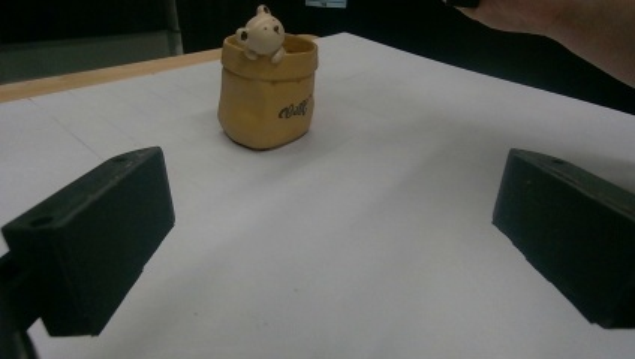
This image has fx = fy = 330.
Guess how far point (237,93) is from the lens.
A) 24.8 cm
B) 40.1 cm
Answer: A) 24.8 cm
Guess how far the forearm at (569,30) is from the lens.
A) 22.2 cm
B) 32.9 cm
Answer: A) 22.2 cm
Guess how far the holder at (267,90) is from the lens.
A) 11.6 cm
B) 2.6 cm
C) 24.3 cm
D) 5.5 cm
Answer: C) 24.3 cm
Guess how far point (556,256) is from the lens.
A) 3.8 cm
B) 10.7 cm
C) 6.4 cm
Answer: C) 6.4 cm
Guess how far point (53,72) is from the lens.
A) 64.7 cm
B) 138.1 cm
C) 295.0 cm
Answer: B) 138.1 cm
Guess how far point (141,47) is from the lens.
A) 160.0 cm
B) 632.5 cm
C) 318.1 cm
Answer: A) 160.0 cm
